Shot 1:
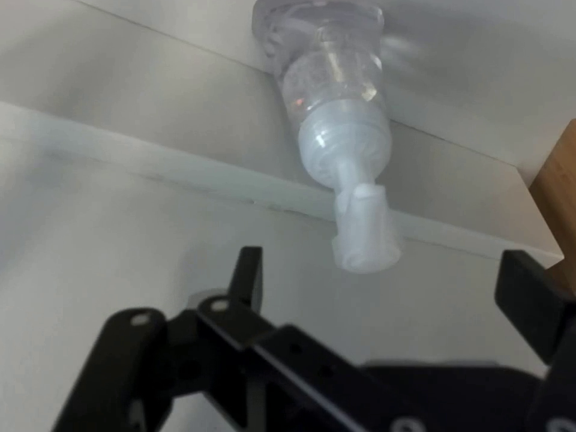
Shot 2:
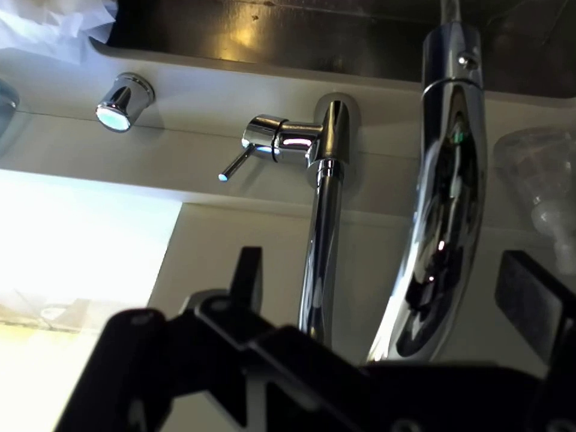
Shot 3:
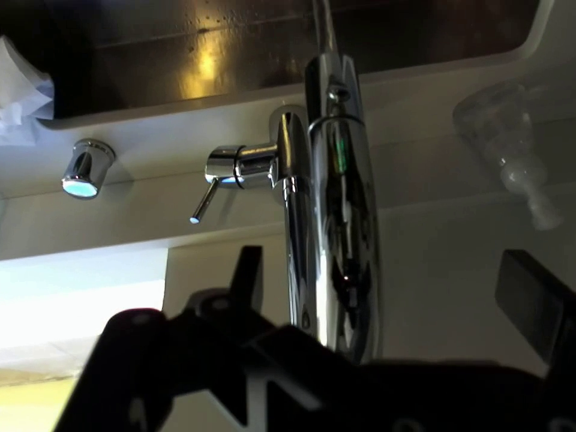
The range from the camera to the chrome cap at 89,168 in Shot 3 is 0.516m.
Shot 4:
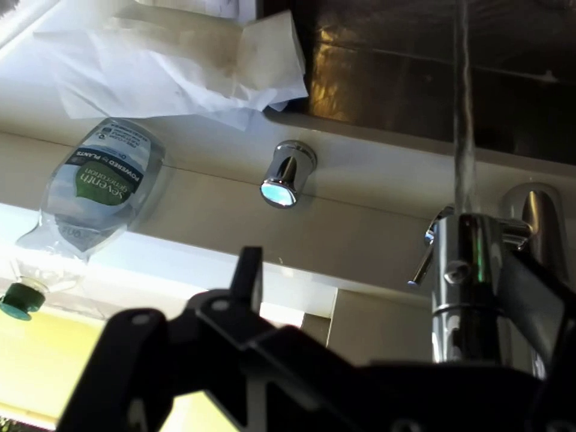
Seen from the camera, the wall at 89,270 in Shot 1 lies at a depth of 0.194m.
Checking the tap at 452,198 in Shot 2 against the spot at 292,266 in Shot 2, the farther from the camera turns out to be the spot at 292,266 in Shot 2.
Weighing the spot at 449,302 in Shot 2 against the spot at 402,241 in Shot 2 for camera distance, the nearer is the spot at 449,302 in Shot 2.
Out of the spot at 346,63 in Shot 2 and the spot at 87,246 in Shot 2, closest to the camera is the spot at 346,63 in Shot 2.
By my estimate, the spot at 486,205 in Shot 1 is 0.344m from the camera.
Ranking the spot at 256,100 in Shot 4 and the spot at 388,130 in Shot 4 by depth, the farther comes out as the spot at 388,130 in Shot 4.
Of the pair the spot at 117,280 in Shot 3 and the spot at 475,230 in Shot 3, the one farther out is the spot at 117,280 in Shot 3.
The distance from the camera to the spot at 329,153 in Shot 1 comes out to 0.193m.
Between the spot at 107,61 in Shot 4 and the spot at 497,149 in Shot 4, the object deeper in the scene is the spot at 497,149 in Shot 4.
